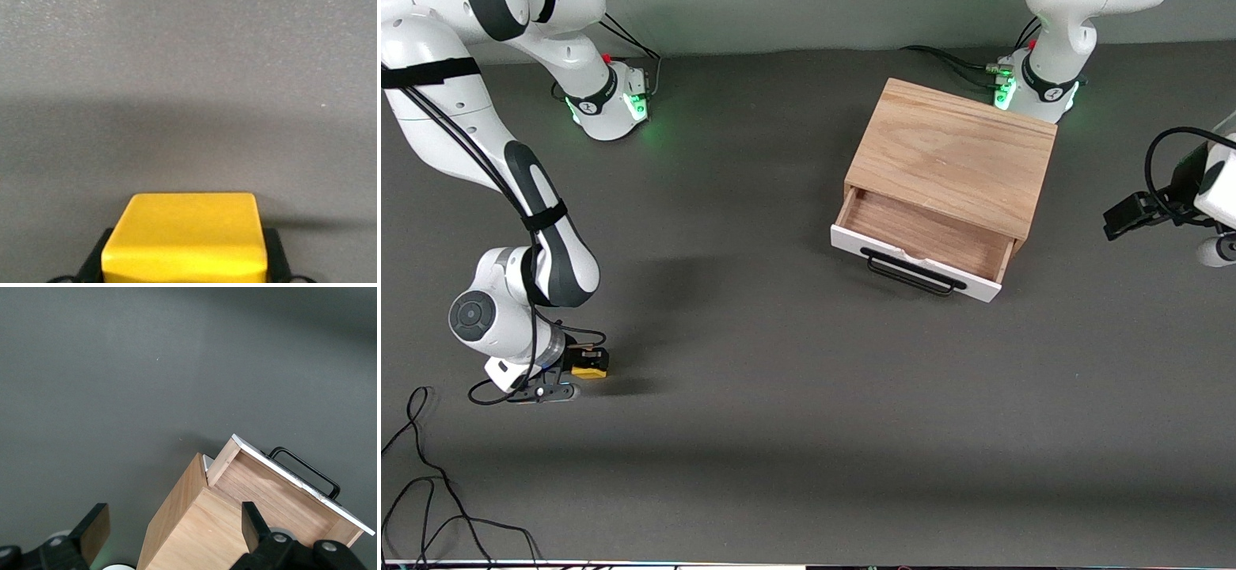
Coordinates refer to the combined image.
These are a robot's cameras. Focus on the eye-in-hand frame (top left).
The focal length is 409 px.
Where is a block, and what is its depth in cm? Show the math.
Position in the image: (182, 242)
Edge pixels: (103, 277), (267, 277)
Size in pixels = 267 − 103 = 164 px
True size ≈ 4.9 cm
Depth = focal length × true size / size in pixels = 409 × 4.9 / 164 = 12.2 cm
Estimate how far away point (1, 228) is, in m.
0.173
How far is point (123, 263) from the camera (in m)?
0.120
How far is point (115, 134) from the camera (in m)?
0.166
